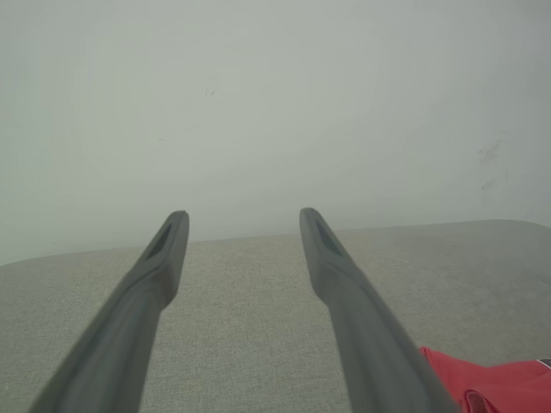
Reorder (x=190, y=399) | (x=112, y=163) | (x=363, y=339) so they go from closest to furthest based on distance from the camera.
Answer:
1. (x=363, y=339)
2. (x=190, y=399)
3. (x=112, y=163)

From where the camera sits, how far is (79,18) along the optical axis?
1.531ft

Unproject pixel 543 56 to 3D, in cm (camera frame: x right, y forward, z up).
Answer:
(66.2, 68.5, 37.0)

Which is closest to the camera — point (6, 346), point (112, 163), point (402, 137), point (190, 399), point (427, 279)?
point (190, 399)

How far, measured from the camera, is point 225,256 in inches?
17.40

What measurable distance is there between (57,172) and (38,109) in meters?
0.129

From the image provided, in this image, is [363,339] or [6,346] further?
[6,346]

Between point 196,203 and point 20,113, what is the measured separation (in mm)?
386

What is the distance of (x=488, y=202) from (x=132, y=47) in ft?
3.218

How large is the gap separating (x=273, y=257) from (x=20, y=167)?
1.831 ft

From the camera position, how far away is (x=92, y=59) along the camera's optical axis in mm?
495

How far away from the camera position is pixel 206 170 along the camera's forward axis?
61.9 centimetres

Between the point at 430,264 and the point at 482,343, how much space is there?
143 millimetres

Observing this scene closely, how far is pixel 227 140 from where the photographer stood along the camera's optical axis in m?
0.604

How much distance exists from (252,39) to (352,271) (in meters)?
0.583

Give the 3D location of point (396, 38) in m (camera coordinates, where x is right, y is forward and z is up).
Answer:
(0.258, 0.597, 0.359)

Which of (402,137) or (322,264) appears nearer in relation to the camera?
(322,264)

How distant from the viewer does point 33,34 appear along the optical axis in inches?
18.07

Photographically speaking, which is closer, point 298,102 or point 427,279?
point 427,279

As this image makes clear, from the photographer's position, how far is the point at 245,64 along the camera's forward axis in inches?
21.85

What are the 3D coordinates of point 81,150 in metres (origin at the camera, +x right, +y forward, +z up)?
(-0.400, 0.553, 0.116)

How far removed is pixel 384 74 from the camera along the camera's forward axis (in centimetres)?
62.1

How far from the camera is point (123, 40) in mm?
495
